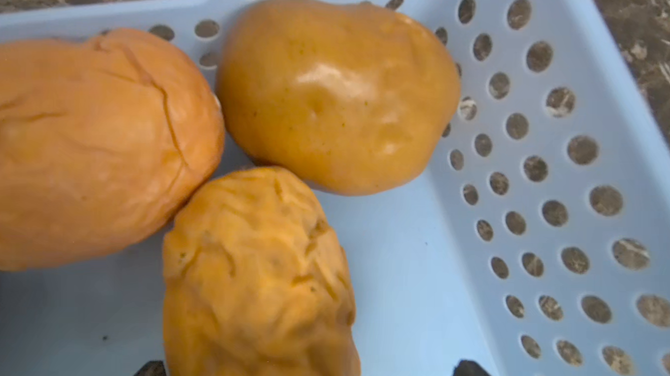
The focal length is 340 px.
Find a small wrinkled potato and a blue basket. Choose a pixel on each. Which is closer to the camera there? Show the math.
Small wrinkled potato: at (260, 307), depth ≈ 8.1 cm
Blue basket: at (562, 202), depth ≈ 10.2 cm
Depths: 8.1 < 10.2
Answer: small wrinkled potato
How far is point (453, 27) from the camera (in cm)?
12.6
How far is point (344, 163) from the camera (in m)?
0.11
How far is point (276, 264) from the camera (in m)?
0.08
